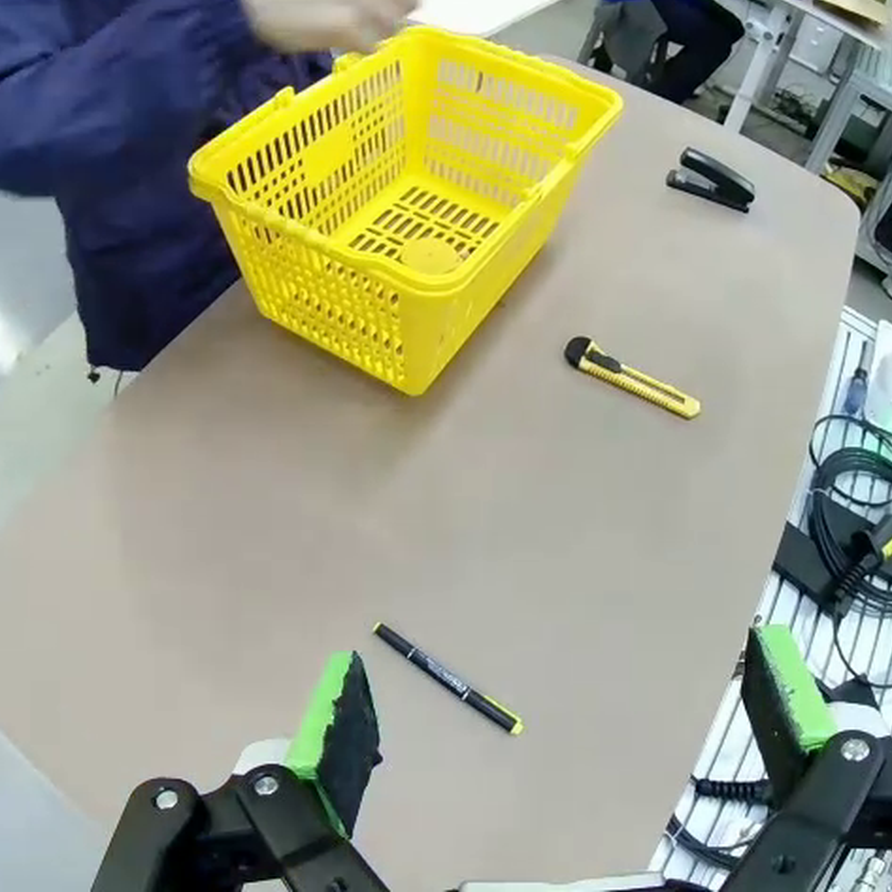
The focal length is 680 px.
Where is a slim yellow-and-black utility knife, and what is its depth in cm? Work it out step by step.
Position in the image: (581, 353)
Endpoints: (568, 345), (693, 416)
Size in the image = sqrt((693 - 568)**2 + (416 - 345)**2) = 144 px
Physical size ~ 14.1 cm
Distance = focal length * physical size / size in the image = 680 * 14.1 / 144 = 66.6 cm
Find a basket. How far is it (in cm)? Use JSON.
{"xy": [385, 195], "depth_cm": 73.9}
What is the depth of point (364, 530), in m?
0.54
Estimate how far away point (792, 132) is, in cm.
268.1
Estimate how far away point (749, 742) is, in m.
0.64
